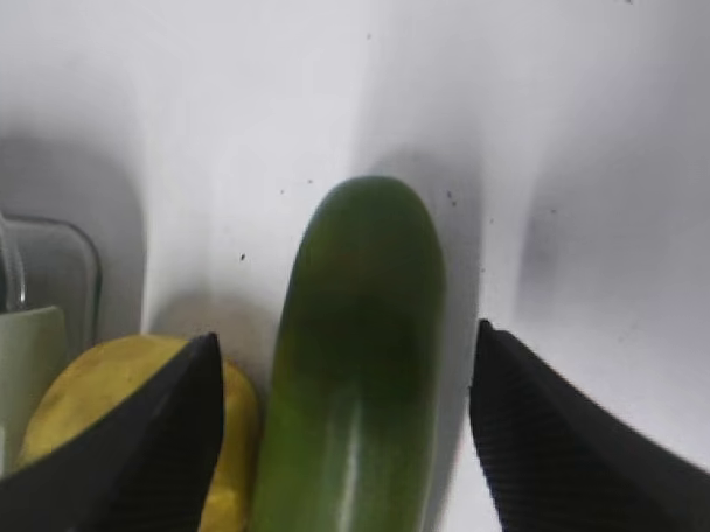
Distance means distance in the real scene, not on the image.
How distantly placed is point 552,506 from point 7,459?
0.16 m

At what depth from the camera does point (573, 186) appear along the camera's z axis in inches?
5.44

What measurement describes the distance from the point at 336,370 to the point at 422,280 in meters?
0.03

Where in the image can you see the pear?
(106, 407)

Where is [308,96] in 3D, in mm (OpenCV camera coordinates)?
(-14, -50, 168)

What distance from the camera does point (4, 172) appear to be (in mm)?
236

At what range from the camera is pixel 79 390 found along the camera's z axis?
0.15 metres

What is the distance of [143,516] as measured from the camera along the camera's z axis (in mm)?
77

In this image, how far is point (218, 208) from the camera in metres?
0.19

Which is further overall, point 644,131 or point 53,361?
point 53,361

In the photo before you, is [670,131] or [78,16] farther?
[78,16]

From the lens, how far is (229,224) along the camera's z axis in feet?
0.61

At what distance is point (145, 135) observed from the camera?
0.20 metres

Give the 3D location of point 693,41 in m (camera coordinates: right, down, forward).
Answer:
(0.073, -0.049, 0.124)

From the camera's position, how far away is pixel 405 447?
13.3 cm

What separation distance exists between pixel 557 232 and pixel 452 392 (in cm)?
5.2

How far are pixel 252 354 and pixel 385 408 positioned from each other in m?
0.07
